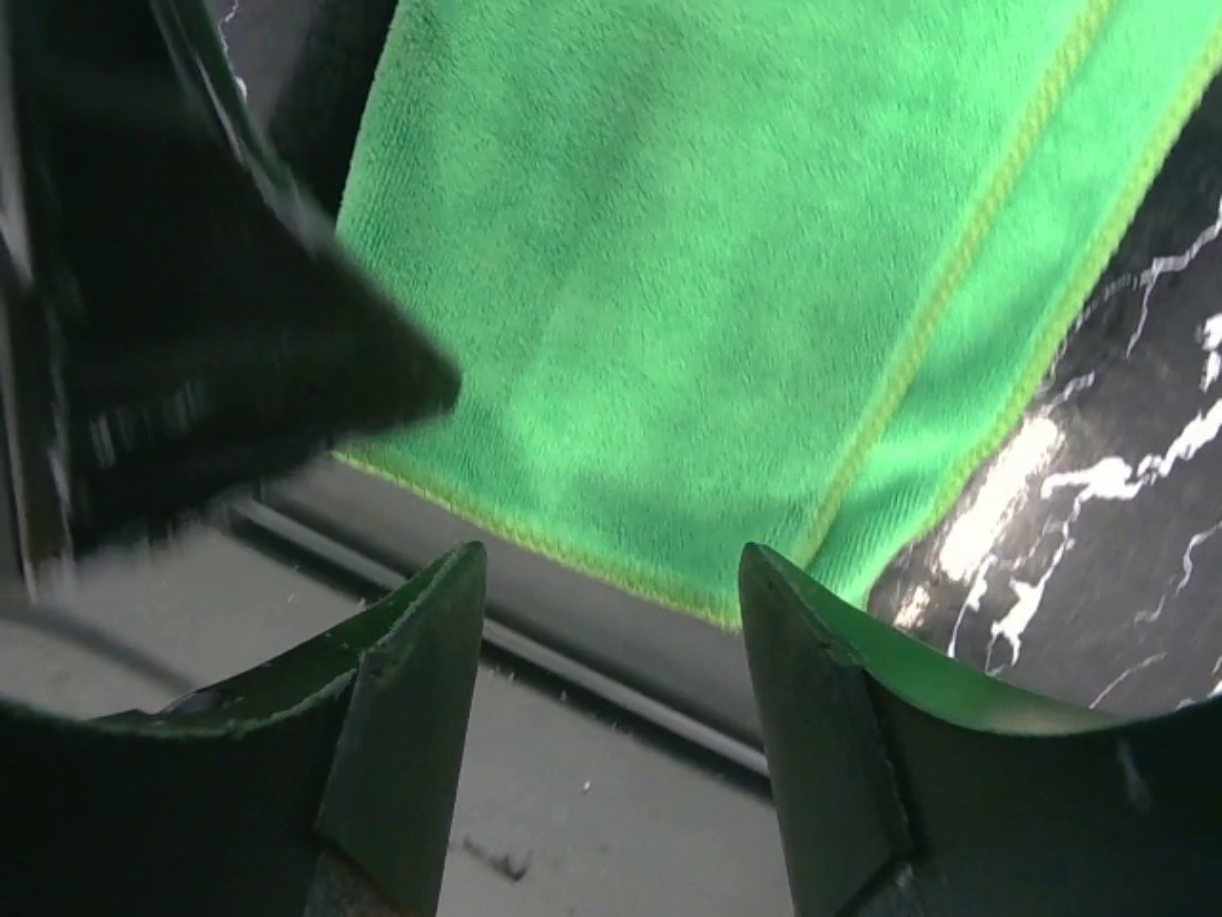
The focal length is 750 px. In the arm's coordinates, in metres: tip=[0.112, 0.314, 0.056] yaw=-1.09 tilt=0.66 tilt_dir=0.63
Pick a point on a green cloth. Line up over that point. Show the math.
Green cloth: at (753, 262)
Spot straight below the gripper: (628, 516)
Gap right in the image ≈ 0.029 m
Gap up in the image ≈ 0.059 m
Image right, in the arm's axes = (cos(yaw), sin(yaw)) = (cos(-1.09), sin(-1.09)) = (0.462, -0.887)
Image up, in the arm's axes = (-sin(yaw), cos(yaw)) = (0.887, 0.462)
Move = gap right * image right + gap up * image up = 0.029 * (0.462, -0.887) + 0.059 * (0.887, 0.462) = (0.066, 0.002) m
Target = tip + move = (0.112, 0.314) + (0.066, 0.002) = (0.178, 0.316) m
Length of the move = sqrt(0.066^2 + 0.002^2) = 0.066 m
Already lined up (within 0.02 m)? 0.066 >= 0.02, so no
